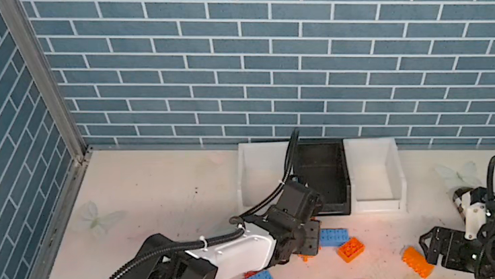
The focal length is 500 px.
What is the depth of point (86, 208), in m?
1.117
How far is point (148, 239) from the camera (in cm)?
57.8
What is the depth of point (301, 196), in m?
0.801
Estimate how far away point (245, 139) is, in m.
1.255
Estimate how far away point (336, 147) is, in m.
1.142
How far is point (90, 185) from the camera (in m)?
1.163
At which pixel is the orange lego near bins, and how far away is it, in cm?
(350, 251), 103.0 cm
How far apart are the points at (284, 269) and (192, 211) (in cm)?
25.5
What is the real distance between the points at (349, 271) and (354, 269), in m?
0.012
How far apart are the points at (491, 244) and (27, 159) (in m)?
0.924
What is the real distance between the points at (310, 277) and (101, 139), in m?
0.656
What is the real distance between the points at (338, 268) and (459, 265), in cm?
26.5
